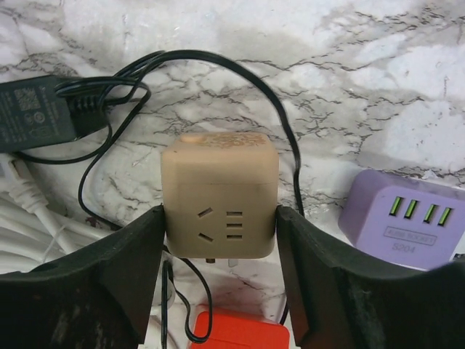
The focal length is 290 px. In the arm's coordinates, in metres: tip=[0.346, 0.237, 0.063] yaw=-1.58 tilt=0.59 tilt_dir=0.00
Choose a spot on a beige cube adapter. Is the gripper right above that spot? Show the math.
Beige cube adapter: pixel (220, 177)
Where the gripper would land: (223, 213)
Error right in the picture ≈ 0.000 m
Error up in the picture ≈ 0.024 m
Picture right, in the arm's axes = (cos(yaw), sin(yaw)) = (cos(-1.58), sin(-1.58)) = (-0.009, -1.000)
Picture up, in the arm's axes = (-sin(yaw), cos(yaw)) = (1.000, -0.009)
Move = error right × picture right + error up × picture up = 0.000 × (-0.009, -1.000) + 0.024 × (1.000, -0.009) = (0.024, 0.000) m
Target = tip + move = (0.346, 0.237) + (0.024, 0.000) = (0.370, 0.237) m
Distance to move = √(0.024² + 0.000²) = 0.024 m
Lined up (within 0.02 m)? 0.024 ≥ 0.02, so no
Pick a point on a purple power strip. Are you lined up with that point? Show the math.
Purple power strip: pixel (404, 221)
Where the gripper would land: (223, 213)
Error right in the picture ≈ 0.107 m
Error up in the picture ≈ -0.015 m
Picture right, in the arm's axes = (cos(yaw), sin(yaw)) = (cos(-1.58), sin(-1.58)) = (-0.009, -1.000)
Picture up, in the arm's axes = (-sin(yaw), cos(yaw)) = (1.000, -0.009)
Move = error right × picture right + error up × picture up = 0.107 × (-0.009, -1.000) + (-0.015) × (1.000, -0.009) = (-0.016, -0.107) m
Target = tip + move = (0.346, 0.237) + (-0.016, -0.107) = (0.330, 0.130) m
Distance to move = √((-0.016)² + (-0.107)²) = 0.108 m
Lined up (within 0.02 m)? 0.108 ≥ 0.02, so no
